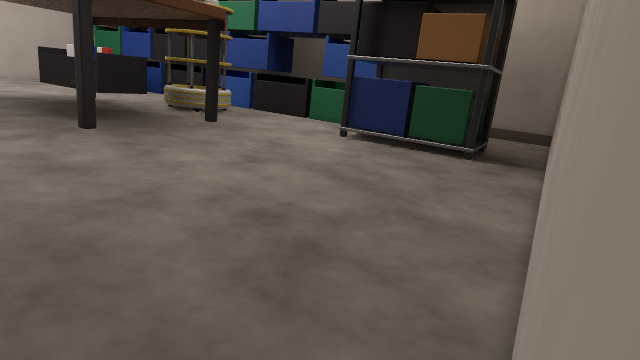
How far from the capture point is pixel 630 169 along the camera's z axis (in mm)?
125

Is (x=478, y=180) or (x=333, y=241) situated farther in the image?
(x=478, y=180)

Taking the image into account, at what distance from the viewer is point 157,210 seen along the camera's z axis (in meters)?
1.095

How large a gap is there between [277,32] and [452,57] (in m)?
2.152

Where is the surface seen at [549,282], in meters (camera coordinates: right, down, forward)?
(0.178, 0.080, 0.306)

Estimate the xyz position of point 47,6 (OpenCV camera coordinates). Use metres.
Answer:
(-2.136, -1.360, 3.092)

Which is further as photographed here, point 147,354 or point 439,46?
point 439,46

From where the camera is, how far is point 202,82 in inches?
178.95

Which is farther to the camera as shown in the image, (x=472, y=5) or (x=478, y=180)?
(x=472, y=5)

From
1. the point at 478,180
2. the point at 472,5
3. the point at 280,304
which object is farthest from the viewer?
the point at 472,5

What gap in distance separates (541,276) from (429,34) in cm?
234.5

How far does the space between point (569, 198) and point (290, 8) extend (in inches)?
152.97

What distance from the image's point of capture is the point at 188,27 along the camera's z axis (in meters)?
2.960

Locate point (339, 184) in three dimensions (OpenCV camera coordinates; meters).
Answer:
(0.078, 0.018, 1.569)

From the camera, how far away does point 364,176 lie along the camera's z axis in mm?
1747

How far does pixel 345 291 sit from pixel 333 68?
10.332 feet

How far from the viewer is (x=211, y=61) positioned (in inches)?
110.73

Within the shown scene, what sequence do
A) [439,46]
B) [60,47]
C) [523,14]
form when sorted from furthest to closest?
[60,47] > [523,14] > [439,46]

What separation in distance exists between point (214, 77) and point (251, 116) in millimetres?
747

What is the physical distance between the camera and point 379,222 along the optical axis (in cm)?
118.7

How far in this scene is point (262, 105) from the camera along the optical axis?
415.6cm

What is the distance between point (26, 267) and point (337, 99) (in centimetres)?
317.5

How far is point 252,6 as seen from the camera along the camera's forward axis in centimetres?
401.3
